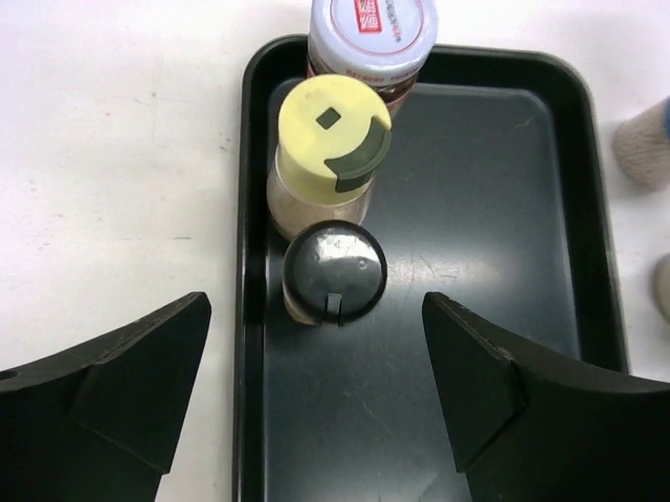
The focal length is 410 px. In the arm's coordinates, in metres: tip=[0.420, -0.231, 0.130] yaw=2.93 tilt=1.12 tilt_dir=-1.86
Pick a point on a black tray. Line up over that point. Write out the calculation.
Black tray: pixel (523, 209)
Spot straight below the gripper: (312, 303)
Error right in the image ≈ 0.162 m
Error up in the image ≈ 0.081 m
Image right, in the arm's axes = (cos(yaw), sin(yaw)) = (cos(2.93), sin(2.93)) = (-0.978, 0.210)
Image up, in the arm's axes = (-sin(yaw), cos(yaw)) = (-0.210, -0.978)
Move = error right · image right + error up · image up = 0.162 · (-0.978, 0.210) + 0.081 · (-0.210, -0.978) = (-0.175, -0.045) m
Target = tip + move = (0.420, -0.231) + (-0.175, -0.045) = (0.245, -0.276) m
Length of the move = √((-0.175)² + (-0.045)²) = 0.181 m
Lined up before moving (within 0.02 m)? 0.181 ≥ 0.02, so no
